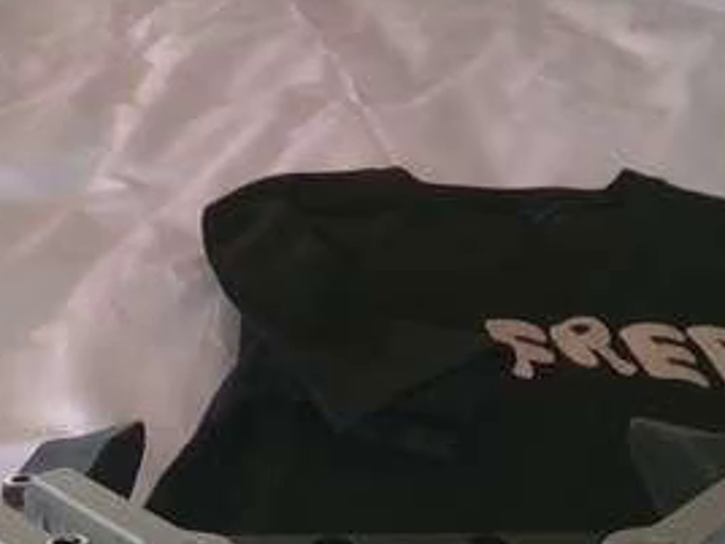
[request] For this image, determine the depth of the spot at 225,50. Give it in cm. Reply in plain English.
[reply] I'd say 107.2 cm.
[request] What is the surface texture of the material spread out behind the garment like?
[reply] It is wrinkled and creased, with a slight sheen.
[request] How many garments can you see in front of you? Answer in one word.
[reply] One
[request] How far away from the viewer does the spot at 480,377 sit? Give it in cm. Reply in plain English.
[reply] Approximately 46.7 cm.
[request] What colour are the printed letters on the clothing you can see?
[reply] Pale pinkish beige
